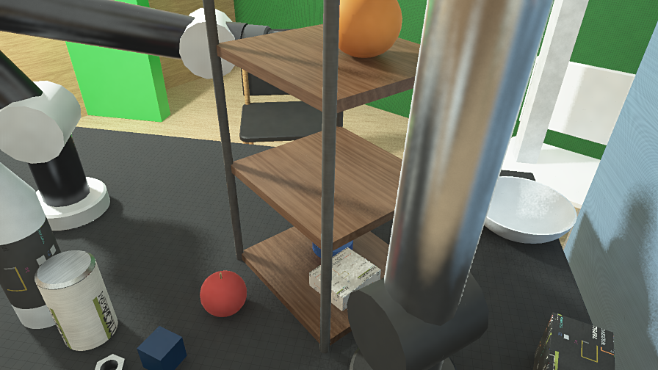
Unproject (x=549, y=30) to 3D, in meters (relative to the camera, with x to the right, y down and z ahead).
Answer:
(0.837, -0.586, 1.681)

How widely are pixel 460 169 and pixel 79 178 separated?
71.0cm

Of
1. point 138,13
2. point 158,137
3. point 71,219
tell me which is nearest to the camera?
point 138,13

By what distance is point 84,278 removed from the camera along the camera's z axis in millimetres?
526

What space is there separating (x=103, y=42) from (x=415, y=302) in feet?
2.07

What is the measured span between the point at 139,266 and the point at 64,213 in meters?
0.18

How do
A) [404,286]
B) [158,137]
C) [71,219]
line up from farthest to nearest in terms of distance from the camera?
[158,137] > [71,219] > [404,286]

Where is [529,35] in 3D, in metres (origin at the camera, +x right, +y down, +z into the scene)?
(0.120, -0.089, 0.265)

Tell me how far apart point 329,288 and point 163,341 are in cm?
22.0

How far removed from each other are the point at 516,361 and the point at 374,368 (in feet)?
0.76

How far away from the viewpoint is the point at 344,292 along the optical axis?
616mm

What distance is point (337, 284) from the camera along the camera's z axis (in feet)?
2.06

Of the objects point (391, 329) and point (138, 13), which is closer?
point (391, 329)

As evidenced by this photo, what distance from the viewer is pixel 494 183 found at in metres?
0.33

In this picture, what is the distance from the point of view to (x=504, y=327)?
2.037 feet

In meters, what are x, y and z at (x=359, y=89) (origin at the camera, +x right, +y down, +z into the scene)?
(0.029, -0.090, 0.420)

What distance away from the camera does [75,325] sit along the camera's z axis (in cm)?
54.7

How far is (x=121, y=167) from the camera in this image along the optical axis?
3.142 ft

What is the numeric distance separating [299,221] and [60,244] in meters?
0.48

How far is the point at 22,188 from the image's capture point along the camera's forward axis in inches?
20.86

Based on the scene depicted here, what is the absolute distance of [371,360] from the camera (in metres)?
0.46
